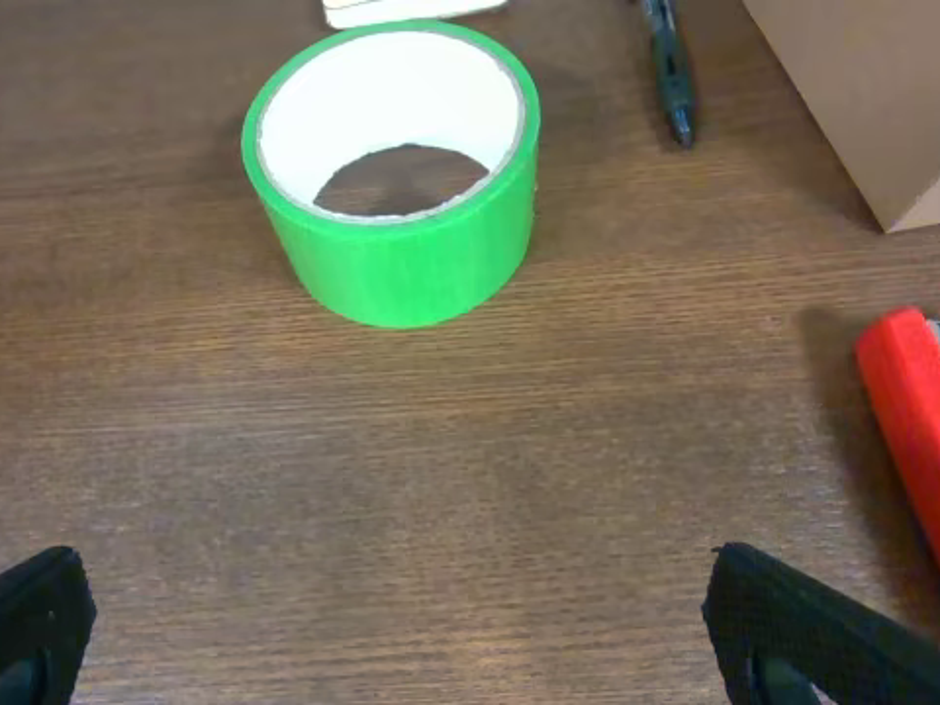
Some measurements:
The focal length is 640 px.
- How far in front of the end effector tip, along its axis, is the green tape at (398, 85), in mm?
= 171
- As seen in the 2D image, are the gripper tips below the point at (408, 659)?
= no
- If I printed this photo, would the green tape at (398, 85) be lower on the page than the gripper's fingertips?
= no
